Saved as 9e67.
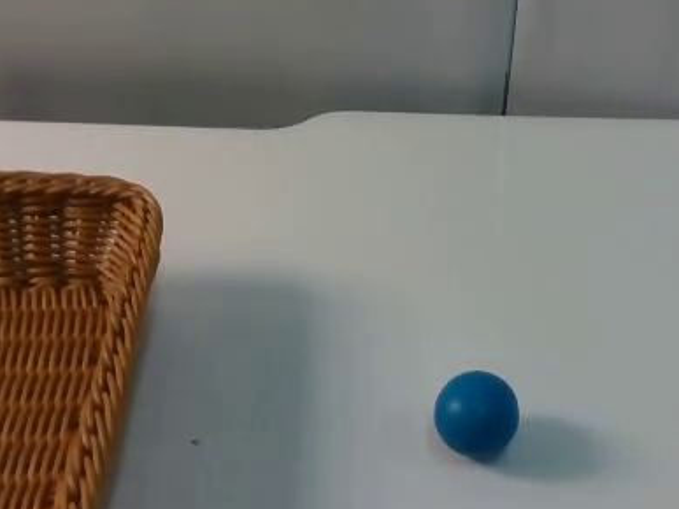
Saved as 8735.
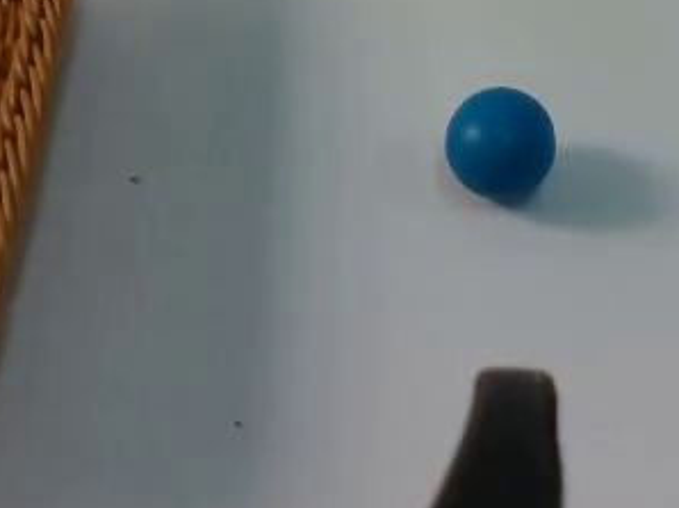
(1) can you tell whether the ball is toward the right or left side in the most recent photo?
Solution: Right
